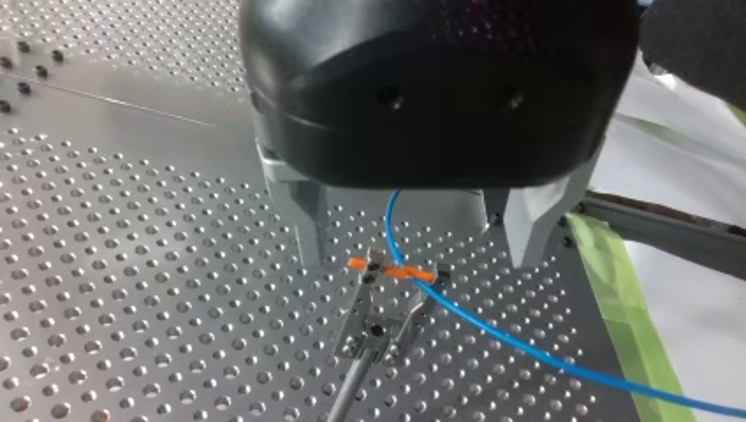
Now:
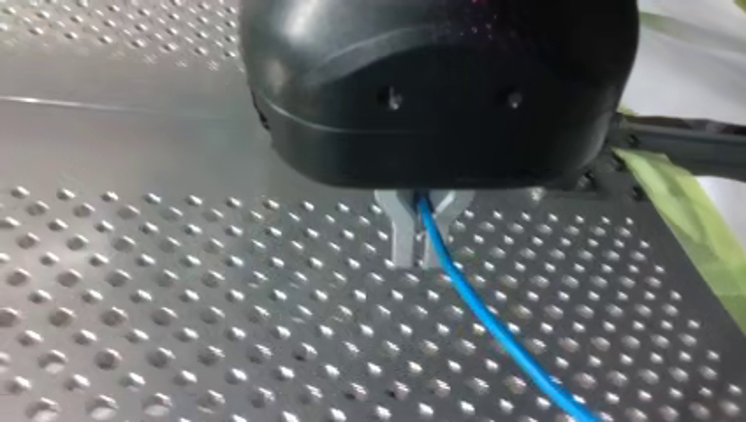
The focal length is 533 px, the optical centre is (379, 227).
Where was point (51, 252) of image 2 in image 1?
[154, 196]
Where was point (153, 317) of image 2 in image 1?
[203, 242]
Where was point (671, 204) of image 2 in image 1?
[593, 255]
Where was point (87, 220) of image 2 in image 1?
[178, 184]
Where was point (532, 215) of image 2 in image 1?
[475, 239]
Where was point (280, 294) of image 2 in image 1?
[282, 247]
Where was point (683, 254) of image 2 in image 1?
[588, 288]
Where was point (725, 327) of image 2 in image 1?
[601, 340]
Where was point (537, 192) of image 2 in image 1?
[487, 226]
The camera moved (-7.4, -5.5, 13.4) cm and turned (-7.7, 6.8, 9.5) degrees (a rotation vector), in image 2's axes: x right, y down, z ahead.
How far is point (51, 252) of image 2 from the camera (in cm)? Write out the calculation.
Same point in image 1: (154, 196)
Lens distortion: small
With the camera's turn undone = (154, 196) rotated by (7.7, -6.8, -9.5) degrees = (63, 165)
Shift in y = 165 - 252 = -87 px
Pixels from centre = 165 - 227 = -62 px
Depth = (focal length * move down - pixels from centre * move ahead) / shift = (533 * (-5.5) - (-62) * 13.4) / (-87) = (-2931.5 - (-830.8)) / (-87) = -2100.7 / (-87) = 24.1 cm
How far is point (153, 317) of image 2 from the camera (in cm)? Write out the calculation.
Same point in image 1: (203, 242)
Lens distortion: small
With the camera's turn undone = (203, 242) rotated by (7.7, -6.8, -9.5) degrees = (129, 205)
Shift in y = 205 - 317 = -112 px
Pixels from centre = 205 - 227 = -22 px
Depth = (focal length * move down - pixels from centre * move ahead) / shift = (533 * (-5.5) - (-22) * 13.4) / (-112) = (-2931.5 - (-294.8)) / (-112) = -2636.7 / (-112) = 23.5 cm
